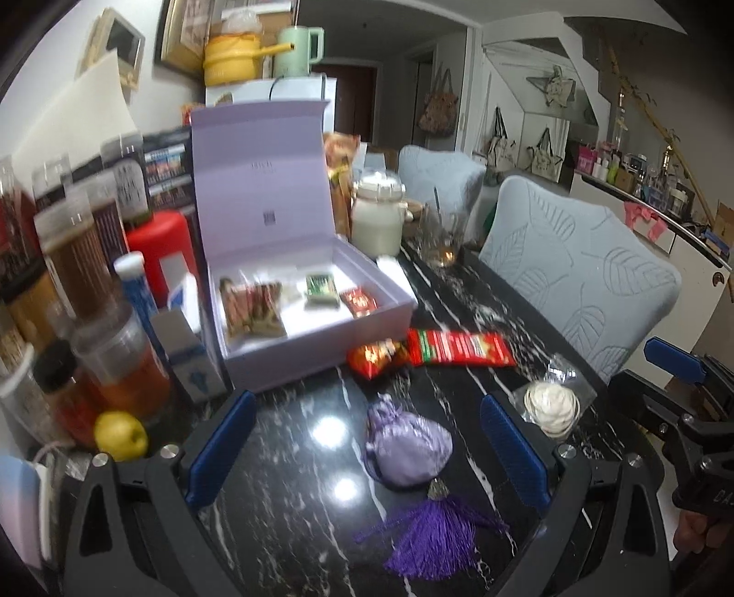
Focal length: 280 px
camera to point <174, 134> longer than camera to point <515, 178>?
No.
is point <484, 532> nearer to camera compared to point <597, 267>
Yes.
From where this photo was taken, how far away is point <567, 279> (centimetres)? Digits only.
42.7
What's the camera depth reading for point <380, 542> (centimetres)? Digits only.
16.4
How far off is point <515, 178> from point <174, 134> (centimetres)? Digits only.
66.0
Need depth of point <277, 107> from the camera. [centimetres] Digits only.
34.6
